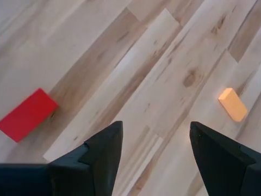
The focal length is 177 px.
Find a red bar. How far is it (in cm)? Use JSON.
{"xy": [26, 114], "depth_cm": 19.9}
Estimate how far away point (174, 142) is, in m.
0.292
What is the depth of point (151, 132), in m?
0.275
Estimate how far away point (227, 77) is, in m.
0.333
